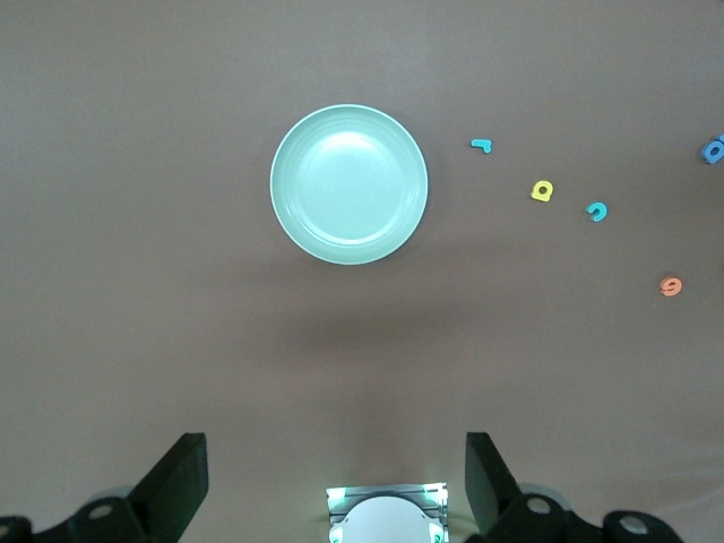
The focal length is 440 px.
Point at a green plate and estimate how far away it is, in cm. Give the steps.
Location: (347, 166)
Opposite edges: (348, 104), (348, 264)
Span in pixels = 264 − 104 = 160 px
Physical span ≈ 19.7 cm
Distance from the camera = focal length × physical span / span in pixels = 440 × 19.7 / 160 = 54.2 cm
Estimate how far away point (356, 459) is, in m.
0.687
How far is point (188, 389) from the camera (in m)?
0.655
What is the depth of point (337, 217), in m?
0.575
